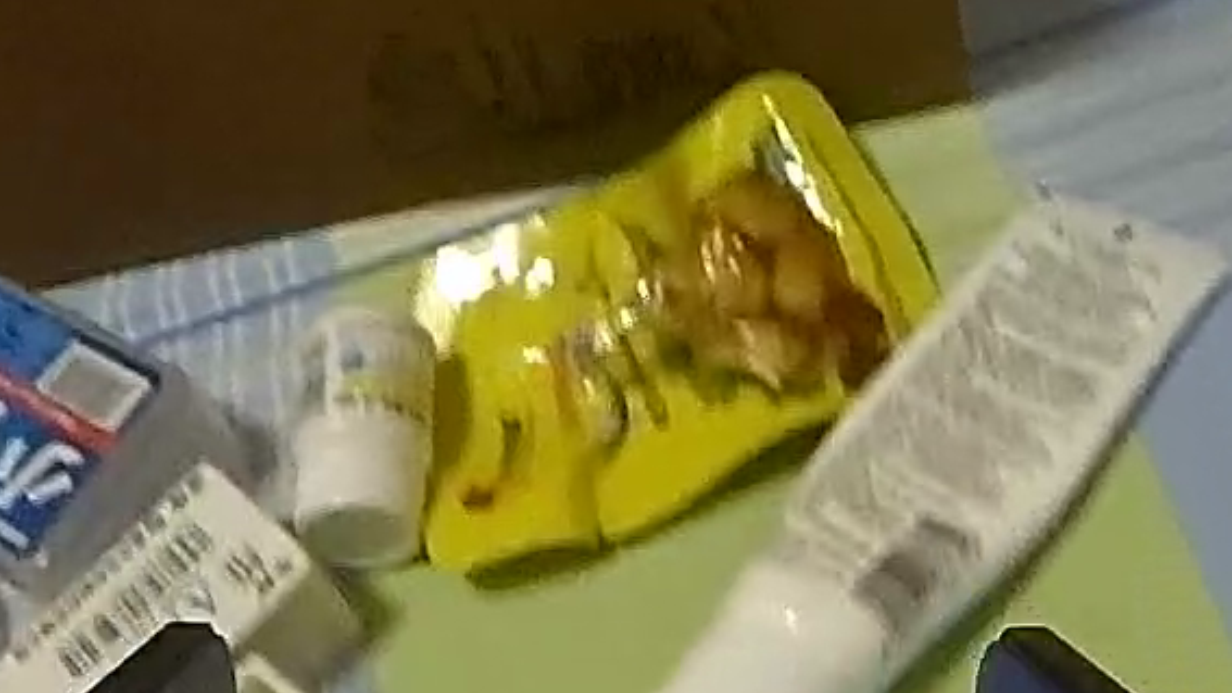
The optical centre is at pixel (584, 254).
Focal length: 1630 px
Identify the white tube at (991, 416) and give its position relative to the camera as x, y, z in inches, using the axes x right, y down, z forward.
(2.7, 1.0, 11.2)
